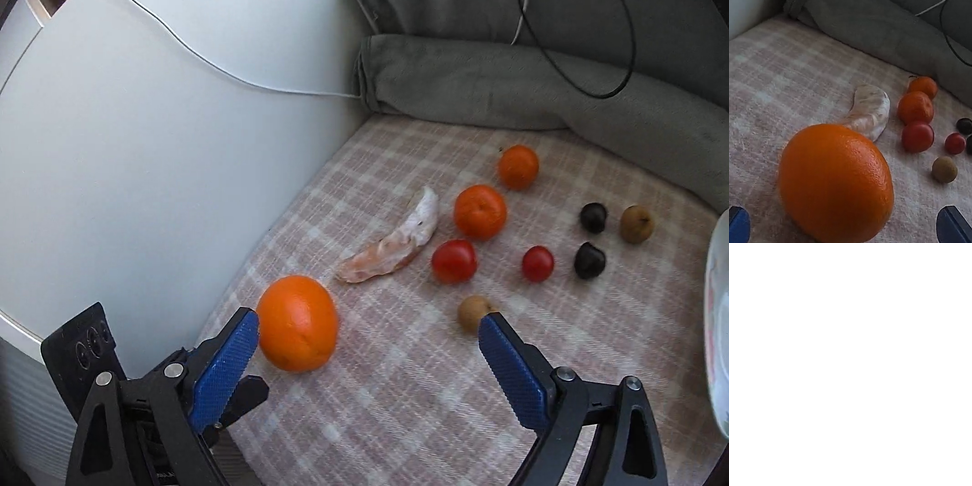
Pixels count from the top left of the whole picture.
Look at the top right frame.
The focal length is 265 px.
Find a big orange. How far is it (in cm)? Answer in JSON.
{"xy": [836, 184], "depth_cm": 12.9}
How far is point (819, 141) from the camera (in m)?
0.140
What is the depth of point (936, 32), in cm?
36.5
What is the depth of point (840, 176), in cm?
13.0
